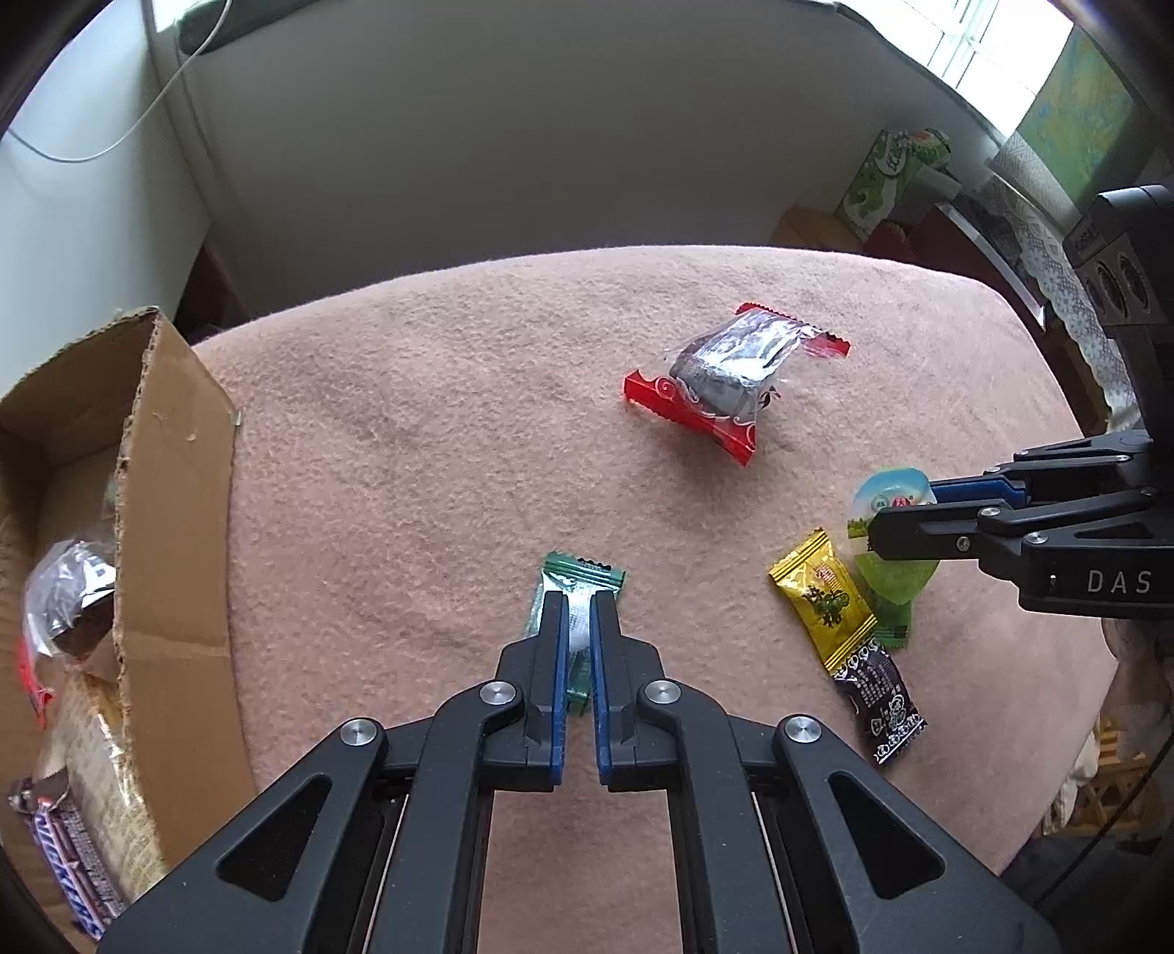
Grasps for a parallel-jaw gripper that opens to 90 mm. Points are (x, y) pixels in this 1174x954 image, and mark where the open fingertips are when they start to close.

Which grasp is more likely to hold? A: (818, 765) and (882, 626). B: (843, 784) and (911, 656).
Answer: B

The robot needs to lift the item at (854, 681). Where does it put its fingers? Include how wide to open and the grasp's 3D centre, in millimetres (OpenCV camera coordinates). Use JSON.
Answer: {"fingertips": [[817, 768], [924, 649]], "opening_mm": 70, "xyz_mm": [113, 82, 128]}

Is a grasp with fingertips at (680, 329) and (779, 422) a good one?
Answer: Yes

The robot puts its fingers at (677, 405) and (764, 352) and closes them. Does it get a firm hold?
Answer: No

